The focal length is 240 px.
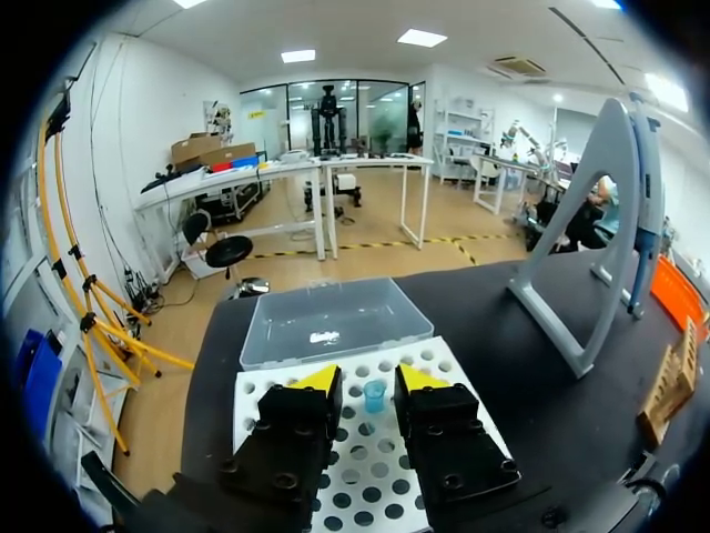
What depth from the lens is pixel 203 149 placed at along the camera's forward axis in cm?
201.3

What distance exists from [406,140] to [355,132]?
1226 mm

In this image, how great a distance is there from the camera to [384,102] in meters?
4.341

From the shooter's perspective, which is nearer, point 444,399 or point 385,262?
point 444,399

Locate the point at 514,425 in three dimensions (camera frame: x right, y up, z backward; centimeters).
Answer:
(12.2, -12.2, -13.8)

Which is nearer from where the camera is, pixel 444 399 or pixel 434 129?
pixel 444 399

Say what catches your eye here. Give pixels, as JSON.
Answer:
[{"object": "white tip box", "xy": [373, 483]}]

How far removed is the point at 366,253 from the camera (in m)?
1.888

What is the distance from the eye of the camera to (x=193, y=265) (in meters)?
1.518

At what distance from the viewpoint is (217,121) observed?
2.707 metres

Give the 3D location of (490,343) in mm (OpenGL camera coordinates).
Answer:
(128, -68, -213)

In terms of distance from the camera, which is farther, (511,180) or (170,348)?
(511,180)

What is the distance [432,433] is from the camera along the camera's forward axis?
0.067 m

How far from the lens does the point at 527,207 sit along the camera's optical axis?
8.006ft

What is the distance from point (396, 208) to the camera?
2.776 metres

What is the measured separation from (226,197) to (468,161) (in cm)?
394.9

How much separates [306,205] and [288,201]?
19.21 inches

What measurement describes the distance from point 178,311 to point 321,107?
101.06 inches
